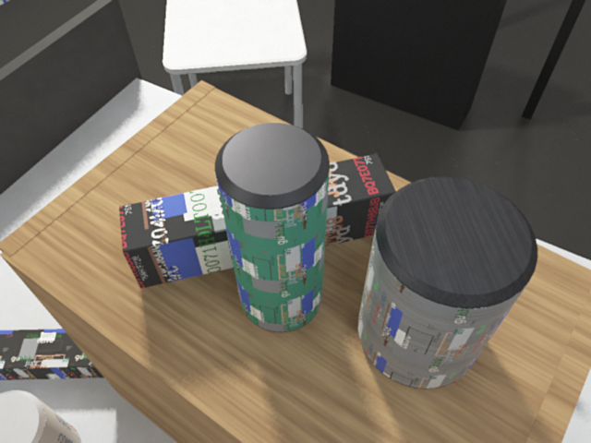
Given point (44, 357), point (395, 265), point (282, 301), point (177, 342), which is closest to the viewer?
point (395, 265)

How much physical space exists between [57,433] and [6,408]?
55 mm

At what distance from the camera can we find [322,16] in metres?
2.535

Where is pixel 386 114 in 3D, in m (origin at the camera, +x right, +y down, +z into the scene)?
(0.365, -0.428, 2.118)

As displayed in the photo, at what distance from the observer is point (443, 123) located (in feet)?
6.776

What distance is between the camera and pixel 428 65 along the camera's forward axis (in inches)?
75.22

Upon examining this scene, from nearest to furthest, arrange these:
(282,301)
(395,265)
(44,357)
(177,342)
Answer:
(395,265) → (282,301) → (177,342) → (44,357)

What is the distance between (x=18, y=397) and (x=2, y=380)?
0.492 feet

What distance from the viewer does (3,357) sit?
23.75 inches

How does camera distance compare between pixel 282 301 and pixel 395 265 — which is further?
pixel 282 301

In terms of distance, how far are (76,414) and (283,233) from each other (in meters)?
0.482

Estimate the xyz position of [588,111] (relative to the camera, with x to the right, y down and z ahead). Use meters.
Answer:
(1.176, -0.443, 2.116)

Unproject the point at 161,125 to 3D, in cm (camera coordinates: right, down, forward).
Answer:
(-11.4, -8.2, 44.6)

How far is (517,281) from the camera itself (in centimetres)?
22.8

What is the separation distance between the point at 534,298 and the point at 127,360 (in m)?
0.269

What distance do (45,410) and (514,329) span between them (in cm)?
42.8

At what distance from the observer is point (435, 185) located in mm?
260

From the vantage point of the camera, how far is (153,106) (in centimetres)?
90.8

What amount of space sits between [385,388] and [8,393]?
1.264ft

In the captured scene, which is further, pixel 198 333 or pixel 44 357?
pixel 44 357

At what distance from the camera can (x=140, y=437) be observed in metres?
0.584

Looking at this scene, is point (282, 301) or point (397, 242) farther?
point (282, 301)

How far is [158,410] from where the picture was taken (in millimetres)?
455
